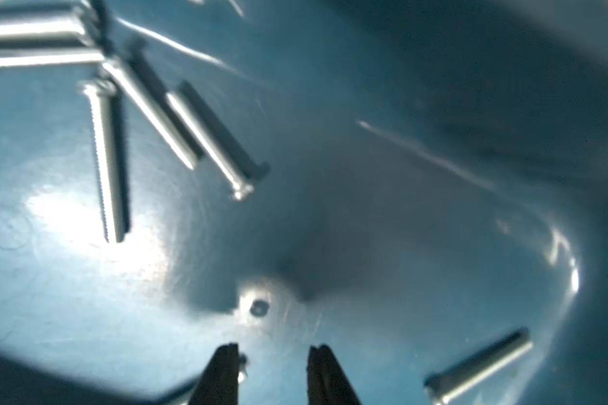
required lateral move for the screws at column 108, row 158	left
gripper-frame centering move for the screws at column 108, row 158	left: 4.8 centimetres; up: 5.1 centimetres
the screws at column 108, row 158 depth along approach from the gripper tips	2.0 centimetres
